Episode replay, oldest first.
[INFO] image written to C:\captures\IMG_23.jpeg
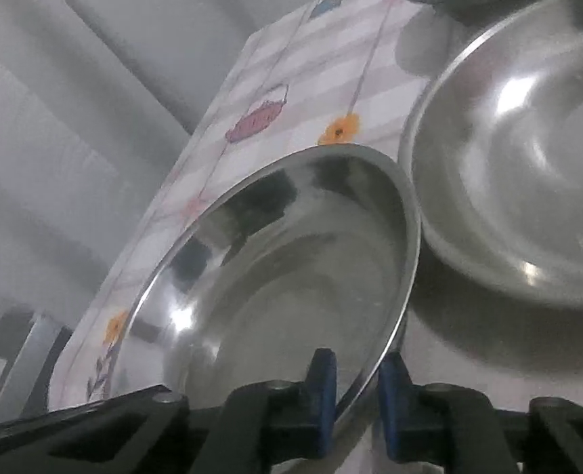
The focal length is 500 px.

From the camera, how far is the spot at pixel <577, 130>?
about 7.9 inches

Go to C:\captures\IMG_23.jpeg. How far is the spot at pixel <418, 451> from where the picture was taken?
about 3.4 inches

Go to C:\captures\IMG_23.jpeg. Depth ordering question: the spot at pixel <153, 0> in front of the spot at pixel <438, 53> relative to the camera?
no

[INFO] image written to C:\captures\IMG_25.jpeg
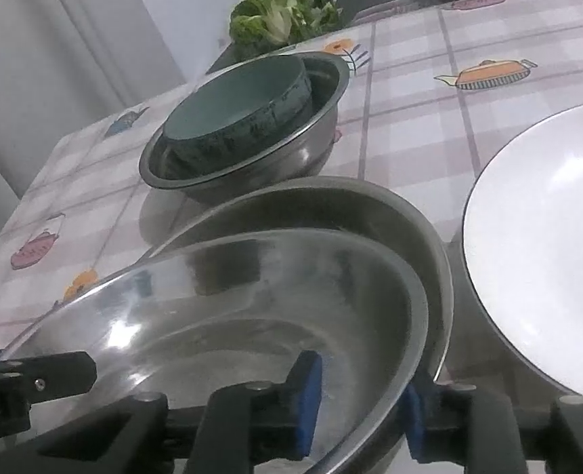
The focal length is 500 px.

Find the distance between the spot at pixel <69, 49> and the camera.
about 64.1 inches

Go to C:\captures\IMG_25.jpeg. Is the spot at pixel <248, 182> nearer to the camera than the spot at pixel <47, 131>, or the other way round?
the spot at pixel <248, 182>

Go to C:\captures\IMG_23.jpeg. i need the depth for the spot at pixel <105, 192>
about 51.6 inches

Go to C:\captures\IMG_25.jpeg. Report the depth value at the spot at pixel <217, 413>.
about 3.4 inches

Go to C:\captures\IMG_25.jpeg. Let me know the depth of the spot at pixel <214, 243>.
about 8.7 inches

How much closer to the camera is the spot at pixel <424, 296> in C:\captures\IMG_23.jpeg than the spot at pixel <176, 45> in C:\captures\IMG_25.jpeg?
63.5 inches

